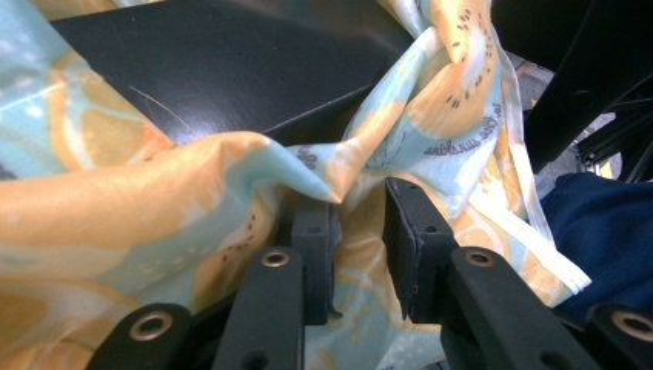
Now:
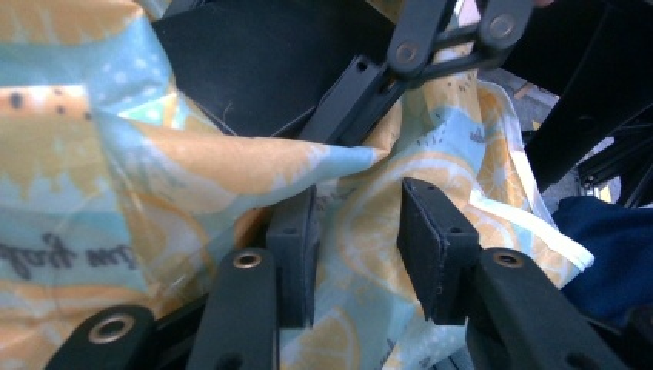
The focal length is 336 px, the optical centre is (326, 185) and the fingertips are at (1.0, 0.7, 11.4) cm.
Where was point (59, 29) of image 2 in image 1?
out of view
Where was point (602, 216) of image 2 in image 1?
[601, 192]
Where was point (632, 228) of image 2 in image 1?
[632, 203]
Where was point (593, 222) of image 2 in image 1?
[592, 199]
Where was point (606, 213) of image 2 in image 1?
[605, 189]
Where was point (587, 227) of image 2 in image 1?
[586, 203]
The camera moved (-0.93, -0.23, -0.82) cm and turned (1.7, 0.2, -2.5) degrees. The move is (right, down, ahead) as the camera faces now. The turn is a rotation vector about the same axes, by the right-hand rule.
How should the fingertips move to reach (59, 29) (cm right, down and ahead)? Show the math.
In image 1: out of view, so can't triangulate
Depth: about 6.2 cm
Right of the camera = (x - centre x) * depth / focal length = (59 - 326) * 6.2 / 336 = -4.9 cm
Down from the camera = (y - centre y) * depth / focal length = (29 - 185) * 6.2 / 336 = -2.9 cm
Offset = (right, down, depth) - fingertips = (-4.9, -2.9, 6.2) - (1.0, 0.7, 11.4) = (-5.9, -3.6, -5.2) cm
Between the fingers? no
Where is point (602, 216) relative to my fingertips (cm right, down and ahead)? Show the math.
In image 1: (601, 192)
Lens distortion: small
Corrected for the turn = (601, 192) rotated by (-1.7, -0.2, 2.5) degrees = (599, 214)
Disparity in x = 599 - 602 = -3 px, too small to triangulate
Depth: about 26.2 cm
Right of the camera: about 21.8 cm
Down from the camera: about 2.5 cm
Offset = (right, down, depth) - fingertips = (21.8, 2.5, 26.2) - (1.0, 0.7, 11.4) = (20.8, 1.8, 14.8) cm
Between the fingers? no
